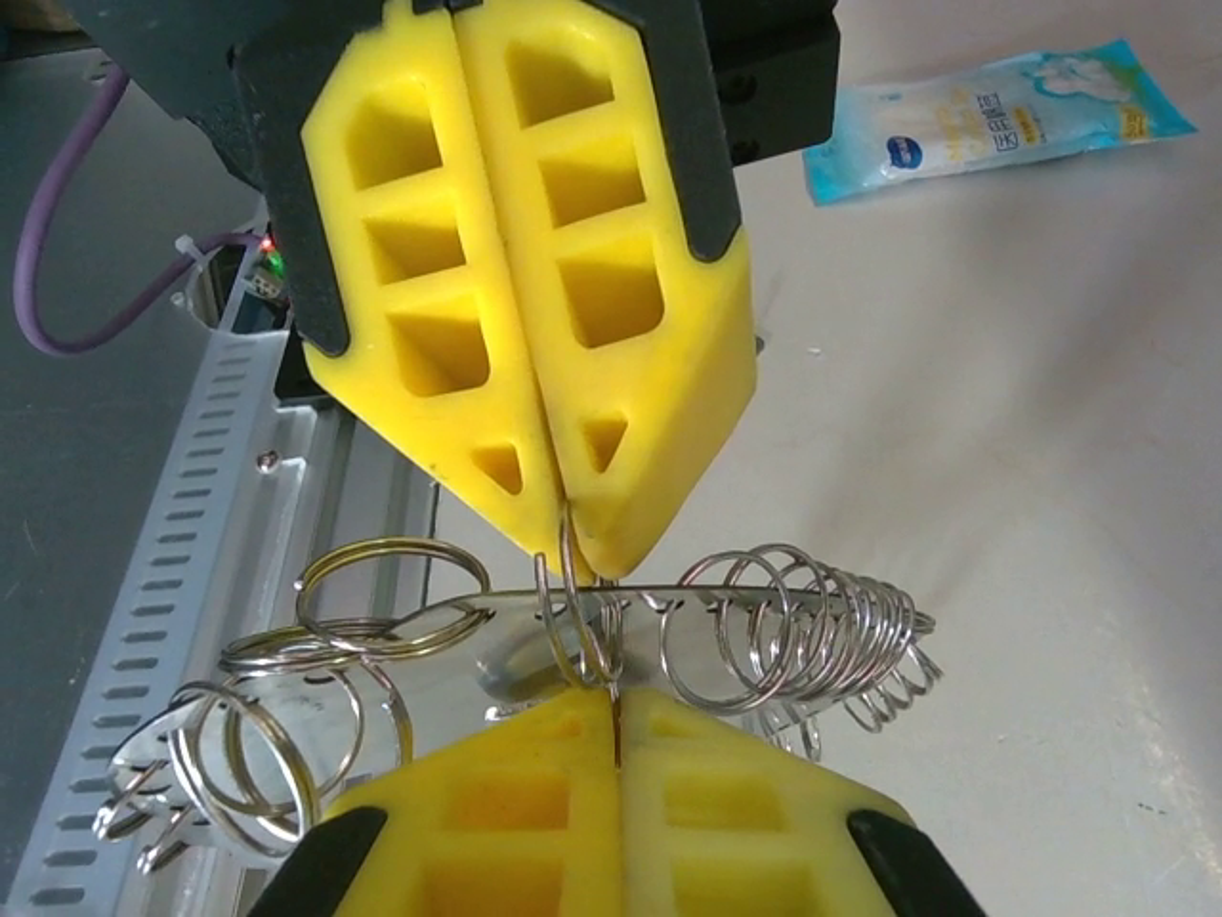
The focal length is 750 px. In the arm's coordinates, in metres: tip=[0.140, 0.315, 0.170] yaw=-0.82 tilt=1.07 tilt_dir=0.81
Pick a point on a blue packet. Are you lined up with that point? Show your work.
Blue packet: at (1037, 106)
Where the gripper would land if it went straight down: (671, 867)
Gap right in the picture: about 0.197 m
Gap up in the picture: about 0.330 m
Picture right, in the arm's axes = (cos(yaw), sin(yaw)) = (cos(-0.82), sin(-0.82)) = (0.682, -0.731)
Picture up, in the arm's axes = (-sin(yaw), cos(yaw)) = (0.731, 0.682)
Move = gap right * picture right + gap up * picture up = 0.197 * (0.682, -0.731) + 0.330 * (0.731, 0.682) = (0.376, 0.081) m
Target = tip + move = (0.140, 0.315) + (0.376, 0.081) = (0.516, 0.396) m
Distance to move = sqrt(0.376^2 + 0.081^2) = 0.385 m
Lined up (within 0.02 m)? 0.385 >= 0.02, so no
